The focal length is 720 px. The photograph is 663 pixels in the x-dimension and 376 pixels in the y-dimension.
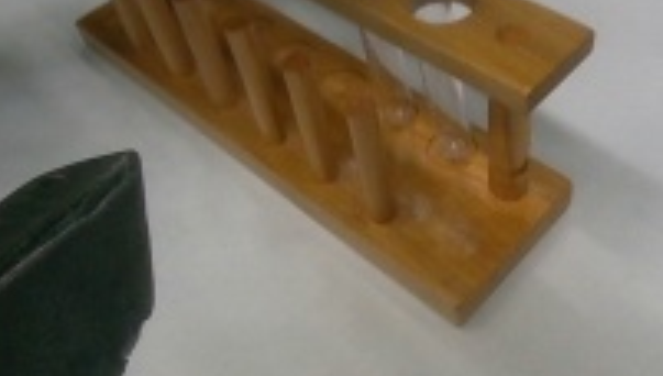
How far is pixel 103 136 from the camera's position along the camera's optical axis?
330 millimetres

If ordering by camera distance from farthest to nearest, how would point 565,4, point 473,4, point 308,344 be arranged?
point 565,4
point 308,344
point 473,4

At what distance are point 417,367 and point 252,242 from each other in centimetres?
8.1

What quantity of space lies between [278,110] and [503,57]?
0.401 ft

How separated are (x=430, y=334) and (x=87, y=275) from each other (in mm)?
180

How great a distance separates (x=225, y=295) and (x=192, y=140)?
82 mm

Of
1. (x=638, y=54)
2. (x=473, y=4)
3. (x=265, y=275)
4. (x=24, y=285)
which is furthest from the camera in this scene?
(x=638, y=54)

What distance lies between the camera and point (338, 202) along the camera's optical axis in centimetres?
26.7

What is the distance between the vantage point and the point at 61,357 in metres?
0.07

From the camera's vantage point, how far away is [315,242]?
0.28 m

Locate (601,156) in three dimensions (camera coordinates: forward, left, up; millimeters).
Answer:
(279, -110, 13)

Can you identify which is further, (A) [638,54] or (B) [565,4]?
(B) [565,4]

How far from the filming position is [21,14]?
0.40 meters

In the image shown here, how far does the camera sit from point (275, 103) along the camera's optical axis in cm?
27.7

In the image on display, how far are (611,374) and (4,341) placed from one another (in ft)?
0.66

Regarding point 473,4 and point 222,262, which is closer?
point 473,4

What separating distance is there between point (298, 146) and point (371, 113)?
7.5 cm

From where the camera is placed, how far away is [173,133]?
0.32 metres

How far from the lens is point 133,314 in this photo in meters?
0.09

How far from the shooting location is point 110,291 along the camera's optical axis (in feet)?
0.27

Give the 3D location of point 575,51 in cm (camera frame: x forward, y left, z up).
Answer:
(19.9, -7.1, 4.0)

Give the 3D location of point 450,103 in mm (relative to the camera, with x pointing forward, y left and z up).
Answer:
(257, -44, 31)

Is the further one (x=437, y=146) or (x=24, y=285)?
(x=437, y=146)
